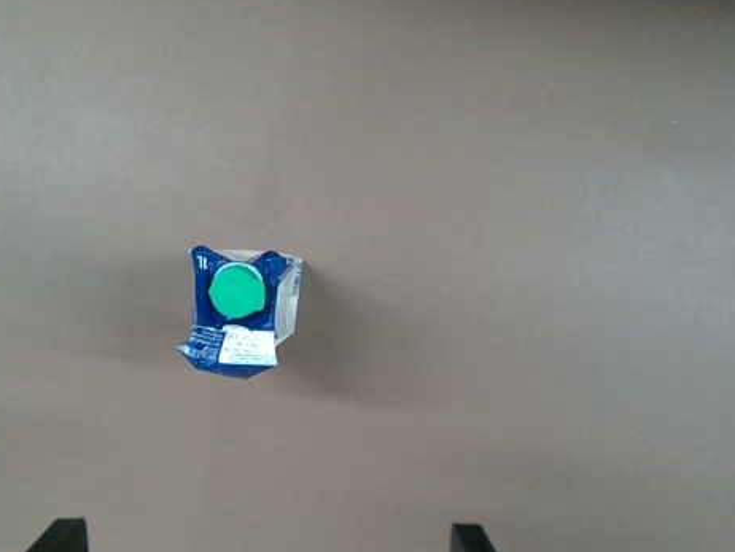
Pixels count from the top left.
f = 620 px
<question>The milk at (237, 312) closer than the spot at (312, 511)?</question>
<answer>yes</answer>
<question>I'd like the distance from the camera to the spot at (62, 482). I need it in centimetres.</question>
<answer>55.9 cm</answer>
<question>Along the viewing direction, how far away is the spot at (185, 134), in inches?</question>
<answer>22.0 in</answer>
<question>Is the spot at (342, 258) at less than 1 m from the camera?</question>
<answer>yes</answer>
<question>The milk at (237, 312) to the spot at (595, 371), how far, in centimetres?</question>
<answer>36.8 cm</answer>
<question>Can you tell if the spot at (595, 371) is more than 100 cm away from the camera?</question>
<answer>no</answer>
